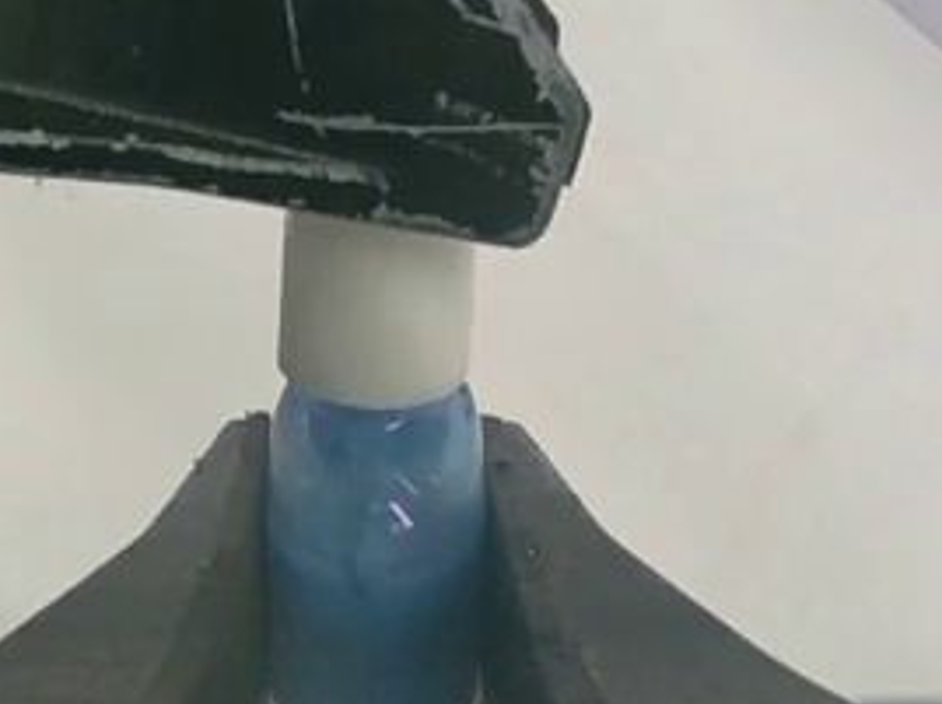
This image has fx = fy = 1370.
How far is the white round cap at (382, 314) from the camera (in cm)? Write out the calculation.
Physical size ≈ 1.6 cm
Endpoints: (283, 307), (472, 321)
Apparent size = √((472 - 283)² + (321 - 307)²) = 190 px
Depth = focal length × physical size / apparent size = 1370 × 1.6 / 190 = 11.5 cm
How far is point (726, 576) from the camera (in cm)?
54.2
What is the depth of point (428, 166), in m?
0.100
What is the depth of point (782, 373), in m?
0.598
